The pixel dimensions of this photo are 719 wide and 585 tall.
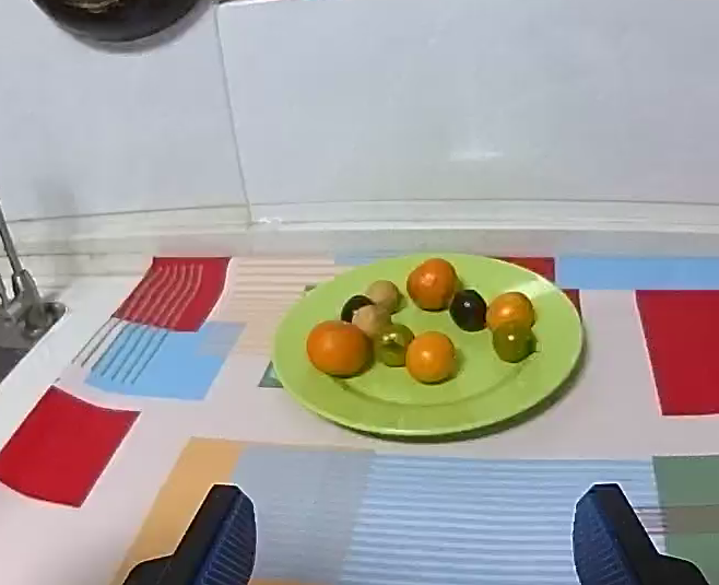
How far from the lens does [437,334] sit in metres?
0.441

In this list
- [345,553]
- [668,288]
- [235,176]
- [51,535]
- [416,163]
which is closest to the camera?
[345,553]

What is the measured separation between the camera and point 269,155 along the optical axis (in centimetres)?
57.7

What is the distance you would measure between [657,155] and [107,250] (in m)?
0.523

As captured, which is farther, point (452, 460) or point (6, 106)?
point (6, 106)

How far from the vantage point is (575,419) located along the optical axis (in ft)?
1.314

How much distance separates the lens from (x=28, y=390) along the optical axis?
19.58 inches

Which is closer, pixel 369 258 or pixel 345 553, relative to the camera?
pixel 345 553

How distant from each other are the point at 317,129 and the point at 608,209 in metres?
0.252

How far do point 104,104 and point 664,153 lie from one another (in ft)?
1.630

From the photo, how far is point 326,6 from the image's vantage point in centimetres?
49.8

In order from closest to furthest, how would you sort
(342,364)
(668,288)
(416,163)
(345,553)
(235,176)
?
(345,553), (342,364), (668,288), (416,163), (235,176)

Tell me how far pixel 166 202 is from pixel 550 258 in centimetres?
35.9

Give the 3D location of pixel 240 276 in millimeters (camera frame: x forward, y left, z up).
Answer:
(597, 106, 15)

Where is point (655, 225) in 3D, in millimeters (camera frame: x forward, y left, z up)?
(519, -244, 57)

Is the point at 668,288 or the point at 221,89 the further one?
the point at 221,89

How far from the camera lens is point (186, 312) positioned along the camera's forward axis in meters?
0.570

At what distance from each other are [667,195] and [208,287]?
40.5cm

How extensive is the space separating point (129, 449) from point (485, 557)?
9.63 inches

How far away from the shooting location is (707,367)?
1.379ft

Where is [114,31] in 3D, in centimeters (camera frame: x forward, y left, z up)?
(52.3, 21.4, 22.4)

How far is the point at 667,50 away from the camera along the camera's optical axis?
453 millimetres

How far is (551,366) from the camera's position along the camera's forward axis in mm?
423
